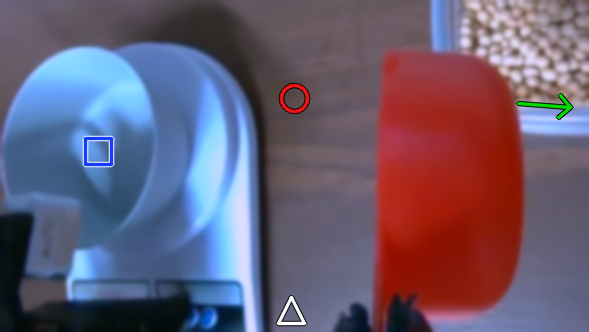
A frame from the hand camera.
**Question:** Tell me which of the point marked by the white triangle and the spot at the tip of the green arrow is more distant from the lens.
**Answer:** point marked by the white triangle

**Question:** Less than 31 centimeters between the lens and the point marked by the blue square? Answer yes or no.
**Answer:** No

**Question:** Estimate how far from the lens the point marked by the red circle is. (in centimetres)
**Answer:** 37.7

